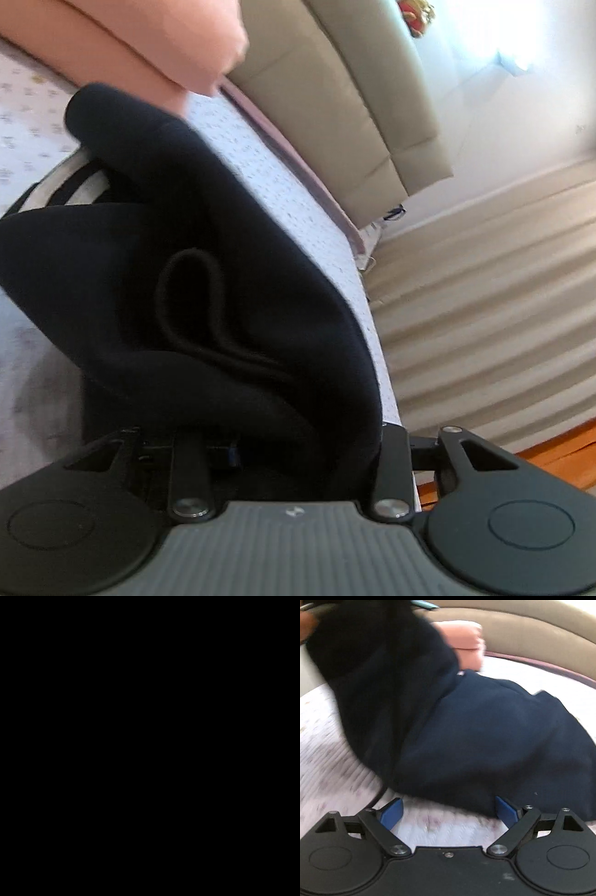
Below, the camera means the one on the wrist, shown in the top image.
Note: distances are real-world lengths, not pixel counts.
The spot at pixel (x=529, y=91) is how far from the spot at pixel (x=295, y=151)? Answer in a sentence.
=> Going straight from the spot at pixel (x=295, y=151) to the spot at pixel (x=529, y=91) covers 130.9 centimetres.
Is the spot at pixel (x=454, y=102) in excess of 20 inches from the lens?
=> yes
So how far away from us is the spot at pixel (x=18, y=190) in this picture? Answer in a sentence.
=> In camera coordinates, the spot at pixel (x=18, y=190) has a depth of 22.4 centimetres.
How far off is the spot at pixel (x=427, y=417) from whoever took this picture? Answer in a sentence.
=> In this image, the depth of the spot at pixel (x=427, y=417) is roughly 164.6 centimetres.
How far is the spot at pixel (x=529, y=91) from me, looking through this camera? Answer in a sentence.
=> Measured from the camera, the spot at pixel (x=529, y=91) is 120.9 centimetres away.
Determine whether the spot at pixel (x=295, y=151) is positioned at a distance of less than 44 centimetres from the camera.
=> no
